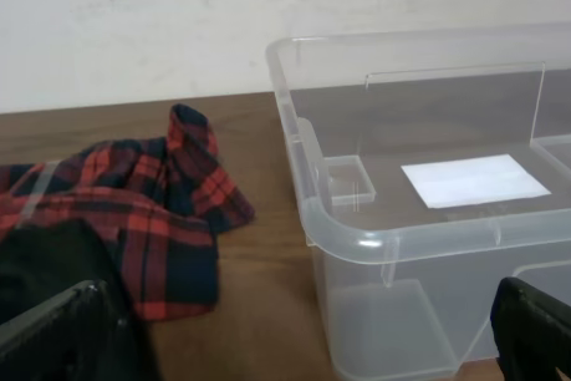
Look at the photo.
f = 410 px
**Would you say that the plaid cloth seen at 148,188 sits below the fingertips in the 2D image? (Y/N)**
N.

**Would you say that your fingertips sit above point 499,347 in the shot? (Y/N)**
Y.

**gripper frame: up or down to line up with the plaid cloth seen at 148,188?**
Shift down.

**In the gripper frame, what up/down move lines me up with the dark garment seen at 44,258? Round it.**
Shift 10 centimeters down.

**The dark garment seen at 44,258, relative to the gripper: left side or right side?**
I'd say left.

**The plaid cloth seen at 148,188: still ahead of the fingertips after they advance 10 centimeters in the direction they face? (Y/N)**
Y.

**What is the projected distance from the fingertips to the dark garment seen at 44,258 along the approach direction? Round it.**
Around 13 centimeters to go.

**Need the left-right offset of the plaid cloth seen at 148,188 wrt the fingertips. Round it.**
That's 12 centimeters to the left.

